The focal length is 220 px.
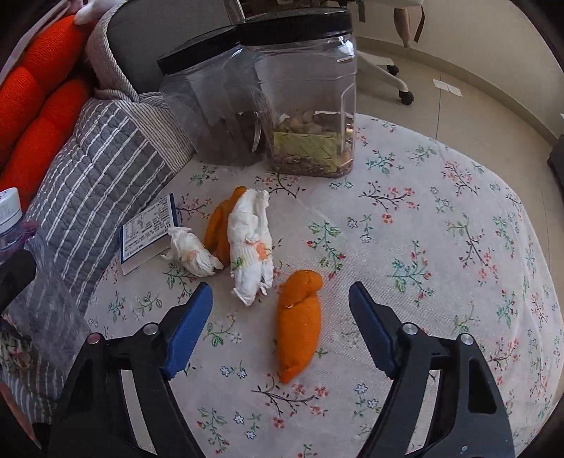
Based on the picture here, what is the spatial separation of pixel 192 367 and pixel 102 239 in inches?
7.56

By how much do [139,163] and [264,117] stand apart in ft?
0.534

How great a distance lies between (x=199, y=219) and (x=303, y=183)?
11.7cm

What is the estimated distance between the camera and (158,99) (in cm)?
20.2

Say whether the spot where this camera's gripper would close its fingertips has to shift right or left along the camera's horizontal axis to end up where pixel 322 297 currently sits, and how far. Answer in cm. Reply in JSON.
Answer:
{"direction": "right", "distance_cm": 3.1}

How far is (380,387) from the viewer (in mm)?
123

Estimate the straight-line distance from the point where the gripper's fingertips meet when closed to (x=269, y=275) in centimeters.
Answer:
4.0

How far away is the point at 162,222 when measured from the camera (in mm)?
208

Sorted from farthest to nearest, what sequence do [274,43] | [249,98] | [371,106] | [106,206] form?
[371,106]
[106,206]
[249,98]
[274,43]

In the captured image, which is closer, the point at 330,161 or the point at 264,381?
the point at 264,381

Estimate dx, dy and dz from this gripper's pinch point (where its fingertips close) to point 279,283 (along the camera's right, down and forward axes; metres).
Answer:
(-0.003, 0.008, 0.049)

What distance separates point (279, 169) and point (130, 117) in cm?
19.7

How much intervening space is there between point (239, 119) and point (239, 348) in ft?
0.707

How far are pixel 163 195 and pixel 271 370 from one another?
0.241 meters

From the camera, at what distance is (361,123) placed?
0.250 metres

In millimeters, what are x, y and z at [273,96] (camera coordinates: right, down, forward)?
(-7, -113, 159)

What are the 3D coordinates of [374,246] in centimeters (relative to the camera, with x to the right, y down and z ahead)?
(8.0, 1.4, 17.6)

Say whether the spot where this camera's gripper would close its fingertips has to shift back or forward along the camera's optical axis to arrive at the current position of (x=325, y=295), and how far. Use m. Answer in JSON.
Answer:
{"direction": "forward", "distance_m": 0.038}

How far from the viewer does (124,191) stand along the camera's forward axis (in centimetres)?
21.3

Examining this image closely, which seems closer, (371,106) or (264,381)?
(264,381)

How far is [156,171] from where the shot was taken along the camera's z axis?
0.240m

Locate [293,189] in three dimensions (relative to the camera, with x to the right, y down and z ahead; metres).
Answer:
(0.011, -0.041, 0.219)

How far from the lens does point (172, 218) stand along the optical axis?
0.208 metres

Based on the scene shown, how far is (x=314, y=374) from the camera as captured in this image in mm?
139

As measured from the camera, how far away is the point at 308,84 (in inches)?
5.52

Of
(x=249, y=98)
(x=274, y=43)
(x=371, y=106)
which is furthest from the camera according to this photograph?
(x=371, y=106)

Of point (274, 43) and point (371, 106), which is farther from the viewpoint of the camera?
point (371, 106)
